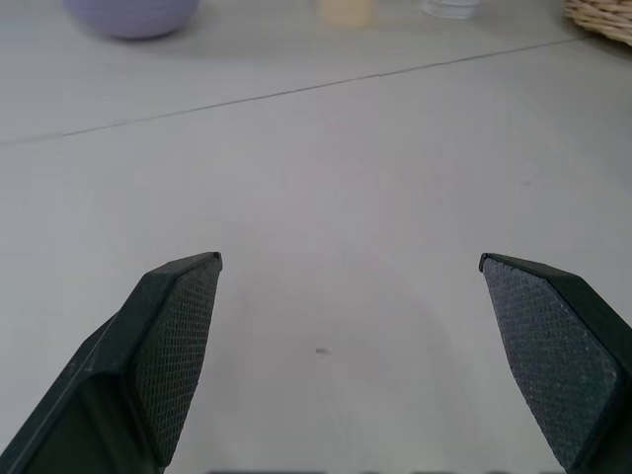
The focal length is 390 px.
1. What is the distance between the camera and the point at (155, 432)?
about 6.5 cm
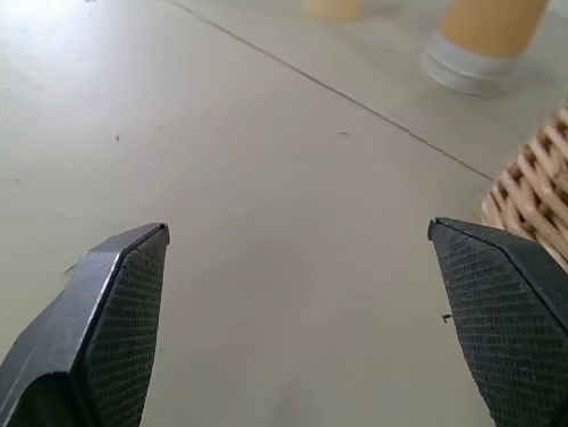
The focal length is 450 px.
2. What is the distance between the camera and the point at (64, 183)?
about 20.6 cm
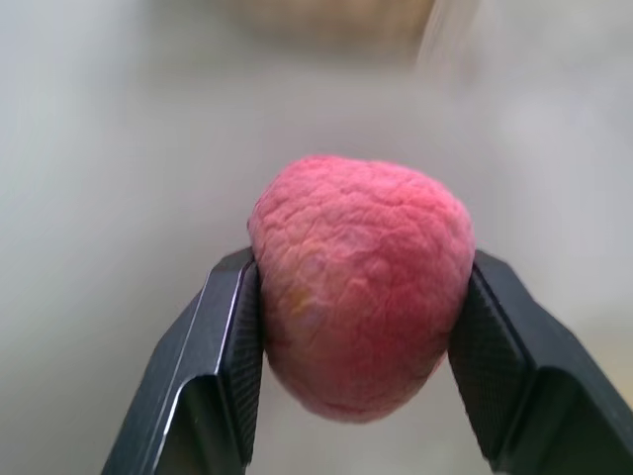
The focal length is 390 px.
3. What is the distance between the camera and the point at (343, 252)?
about 6.9 cm
